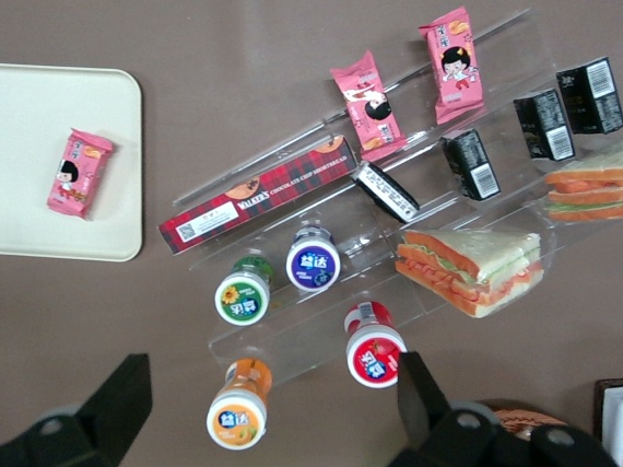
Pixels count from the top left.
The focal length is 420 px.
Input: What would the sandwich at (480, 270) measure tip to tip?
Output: It measures roughly 14.7 centimeters.
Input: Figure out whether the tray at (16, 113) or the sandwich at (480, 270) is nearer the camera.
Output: The sandwich is closer.
